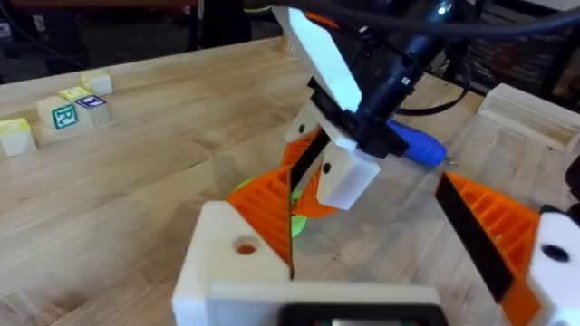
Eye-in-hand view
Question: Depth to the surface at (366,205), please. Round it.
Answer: It's roughly 17 in from the lens.

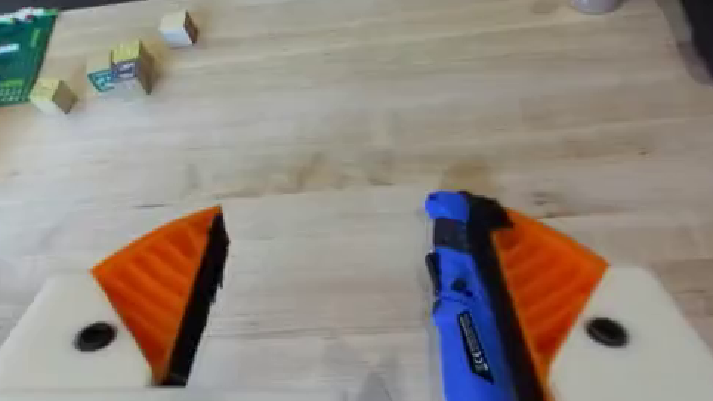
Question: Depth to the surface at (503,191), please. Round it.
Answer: It's roughly 19 in from the lens.

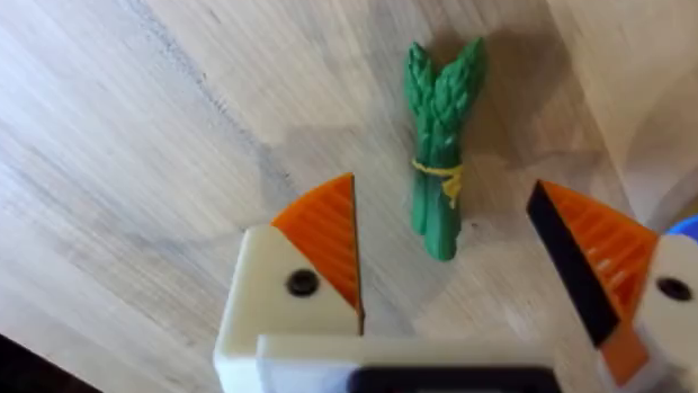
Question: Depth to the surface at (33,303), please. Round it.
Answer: It's roughly 9 in from the lens.

